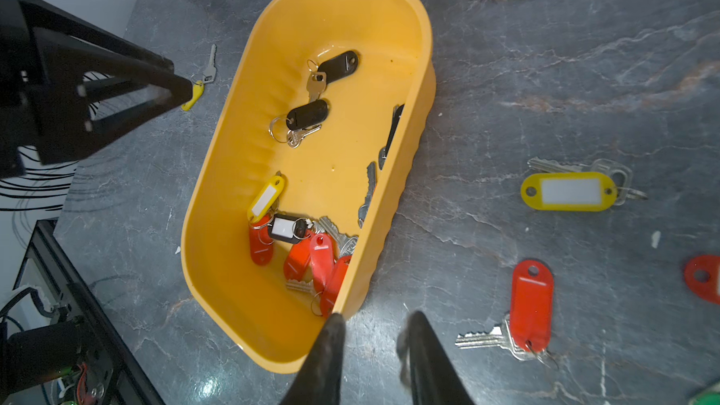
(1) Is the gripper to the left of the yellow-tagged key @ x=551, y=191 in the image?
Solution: yes
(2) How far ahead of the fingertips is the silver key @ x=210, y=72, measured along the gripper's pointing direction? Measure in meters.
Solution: roughly 0.307 meters
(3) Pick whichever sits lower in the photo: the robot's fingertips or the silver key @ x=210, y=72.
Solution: the robot's fingertips
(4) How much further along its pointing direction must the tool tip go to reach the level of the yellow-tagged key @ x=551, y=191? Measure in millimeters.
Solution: roughly 84 millimeters
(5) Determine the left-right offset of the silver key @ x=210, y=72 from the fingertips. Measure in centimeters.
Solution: left by 22.3 centimeters
